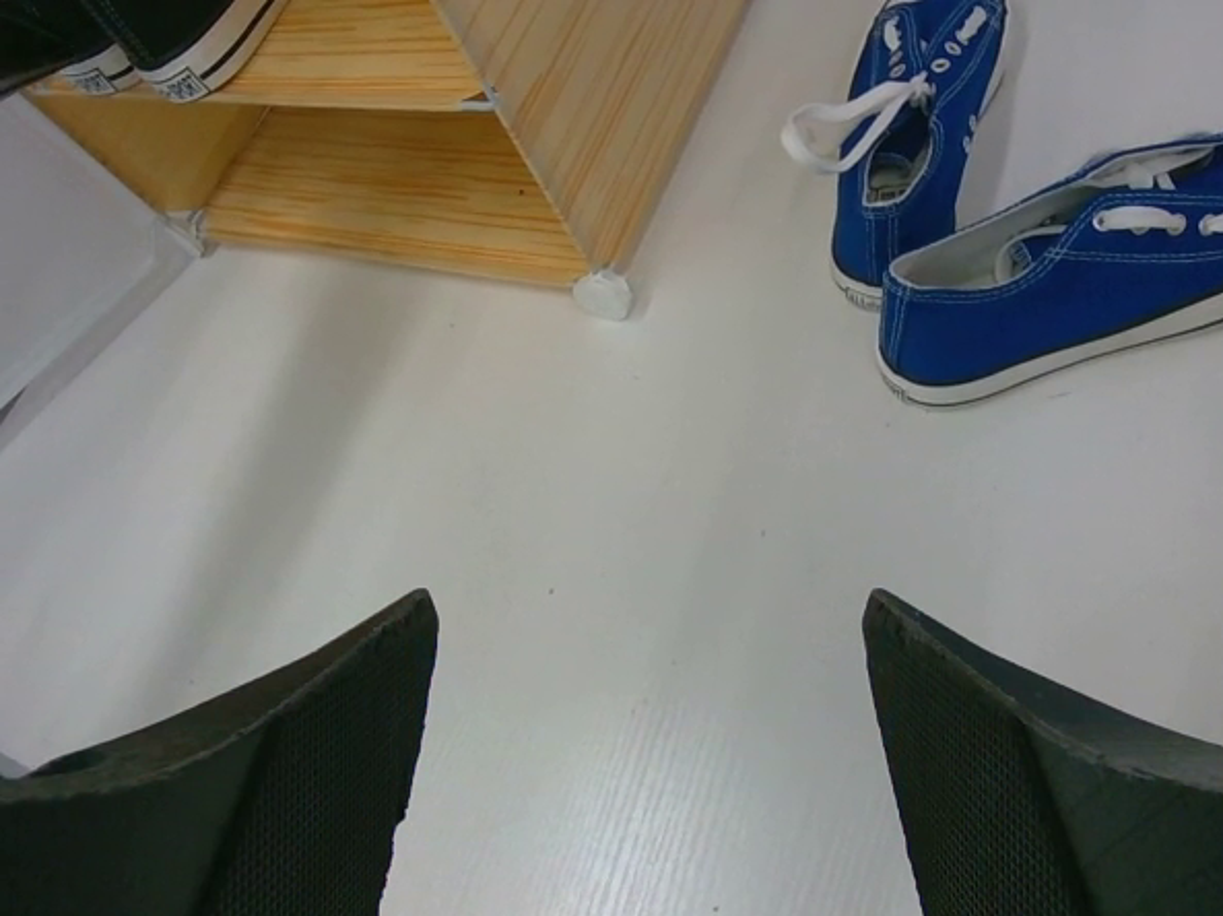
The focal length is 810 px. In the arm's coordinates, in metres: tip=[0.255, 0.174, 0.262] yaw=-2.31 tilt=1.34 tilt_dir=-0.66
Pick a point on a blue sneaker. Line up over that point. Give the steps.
Blue sneaker: pixel (933, 60)
Going straight down, the gripper lands at: (818, 780)
Gap right in the image ≈ 0.107 m
Gap up in the image ≈ 0.363 m
Image right, in the arm's axes = (cos(yaw), sin(yaw)) = (cos(-2.31), sin(-2.31)) = (-0.674, -0.739)
Image up, in the arm's axes = (-sin(yaw), cos(yaw)) = (0.739, -0.674)
Move = gap right · image right + gap up · image up = 0.107 · (-0.674, -0.739) + 0.363 · (0.739, -0.674) = (0.196, -0.324) m
Target = tip + move = (0.255, 0.174) + (0.196, -0.324) = (0.451, -0.150) m
Length of the move = √(0.196² + (-0.324)²) = 0.379 m
Lined up to begin with (within 0.02 m)? 0.379 ≥ 0.02, so no
